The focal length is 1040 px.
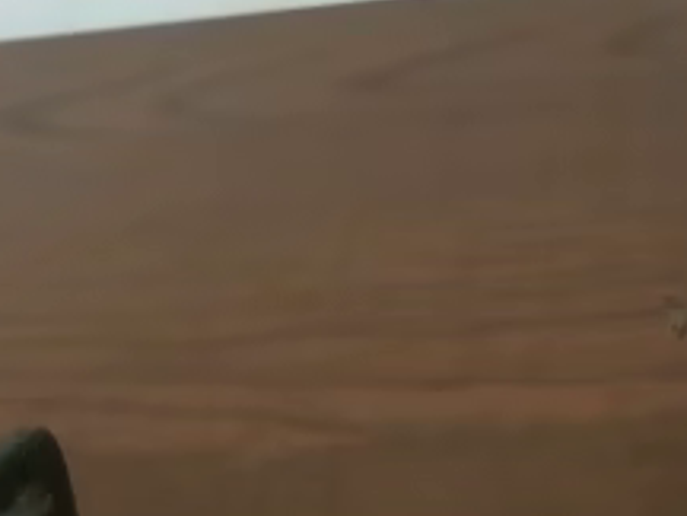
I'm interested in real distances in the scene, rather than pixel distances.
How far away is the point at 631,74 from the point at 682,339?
0.193 meters

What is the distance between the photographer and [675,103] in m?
0.459

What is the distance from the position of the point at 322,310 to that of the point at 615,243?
0.114 m

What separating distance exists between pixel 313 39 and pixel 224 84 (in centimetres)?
5.9

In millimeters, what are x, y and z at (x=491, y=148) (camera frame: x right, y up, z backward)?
(68, 50, -466)

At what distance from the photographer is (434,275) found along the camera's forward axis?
0.402 metres

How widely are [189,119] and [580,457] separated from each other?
0.314 meters

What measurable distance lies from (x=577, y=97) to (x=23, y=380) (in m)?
0.264

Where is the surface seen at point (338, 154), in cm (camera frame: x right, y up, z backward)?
(0.0, 4.9, -49.2)

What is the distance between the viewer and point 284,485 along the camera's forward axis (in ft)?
1.114

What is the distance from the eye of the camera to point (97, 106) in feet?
1.940

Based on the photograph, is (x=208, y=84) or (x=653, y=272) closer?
(x=653, y=272)

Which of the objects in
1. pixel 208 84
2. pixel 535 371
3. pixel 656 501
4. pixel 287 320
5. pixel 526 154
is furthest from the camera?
pixel 208 84

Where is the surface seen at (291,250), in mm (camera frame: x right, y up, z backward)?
(-19, 4, -440)

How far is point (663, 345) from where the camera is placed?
340 mm

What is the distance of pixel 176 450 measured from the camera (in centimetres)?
36.5

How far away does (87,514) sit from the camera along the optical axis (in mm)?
354

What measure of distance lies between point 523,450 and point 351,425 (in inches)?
2.35

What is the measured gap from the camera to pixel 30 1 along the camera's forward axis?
2.253 feet

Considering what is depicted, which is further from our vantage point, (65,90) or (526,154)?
(65,90)

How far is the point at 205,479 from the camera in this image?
1.153ft

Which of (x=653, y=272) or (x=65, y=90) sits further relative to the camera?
(x=65, y=90)

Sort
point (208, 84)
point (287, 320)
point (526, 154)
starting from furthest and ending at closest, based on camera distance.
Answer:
point (208, 84) > point (526, 154) > point (287, 320)
